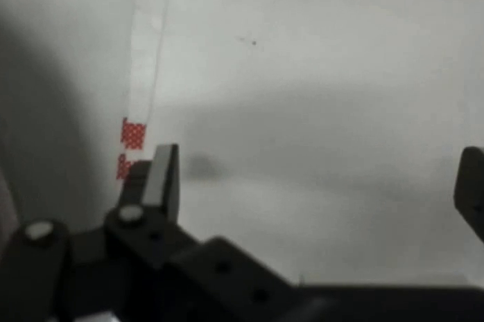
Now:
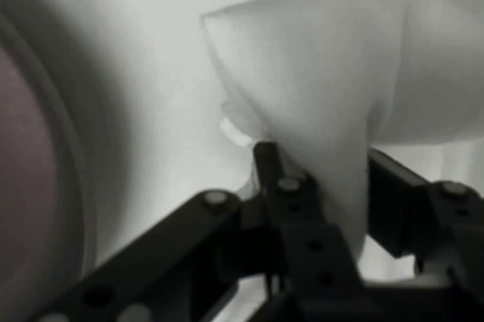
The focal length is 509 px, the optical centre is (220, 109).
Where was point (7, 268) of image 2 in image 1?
out of view
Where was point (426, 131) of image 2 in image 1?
moved
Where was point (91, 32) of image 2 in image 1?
[29, 34]
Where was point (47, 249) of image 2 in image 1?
out of view
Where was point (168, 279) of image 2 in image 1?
on the gripper
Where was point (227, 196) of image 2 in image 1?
on the gripper
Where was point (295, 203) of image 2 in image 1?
on the gripper
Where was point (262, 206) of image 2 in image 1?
on the gripper
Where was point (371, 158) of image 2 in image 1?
on the gripper
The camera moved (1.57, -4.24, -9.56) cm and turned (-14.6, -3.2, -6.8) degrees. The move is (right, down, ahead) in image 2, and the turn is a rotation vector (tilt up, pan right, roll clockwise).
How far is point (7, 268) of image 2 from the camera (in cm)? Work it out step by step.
In image 1: out of view, so can't triangulate
Estimated depth ≈ 32.5 cm
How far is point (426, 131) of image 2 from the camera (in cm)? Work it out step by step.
In image 1: it moved, so can't triangulate
Estimated depth ≈ 17.0 cm
